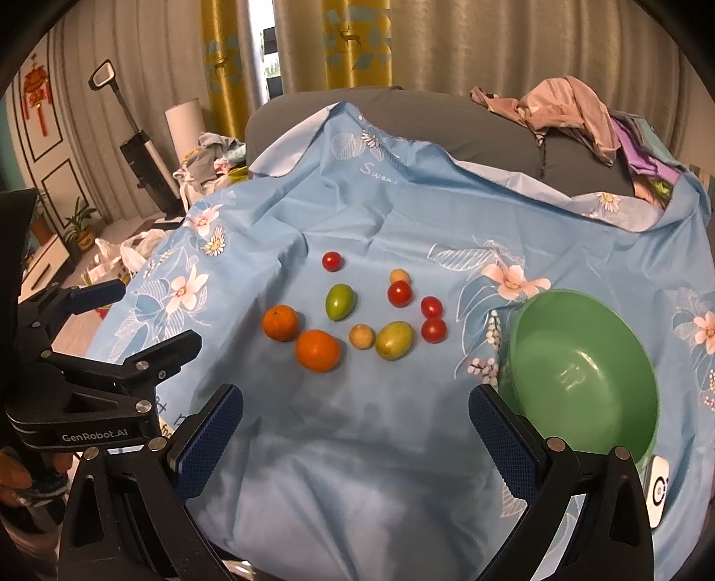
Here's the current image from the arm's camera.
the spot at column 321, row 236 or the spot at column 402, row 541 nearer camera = The spot at column 402, row 541.
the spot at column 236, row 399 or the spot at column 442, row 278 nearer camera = The spot at column 236, row 399.
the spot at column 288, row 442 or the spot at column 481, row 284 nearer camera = The spot at column 288, row 442.
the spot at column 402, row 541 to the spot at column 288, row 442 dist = 135mm.
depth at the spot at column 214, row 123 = 963mm.
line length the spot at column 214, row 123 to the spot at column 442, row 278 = 1293mm.
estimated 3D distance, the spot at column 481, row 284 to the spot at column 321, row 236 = 236mm.
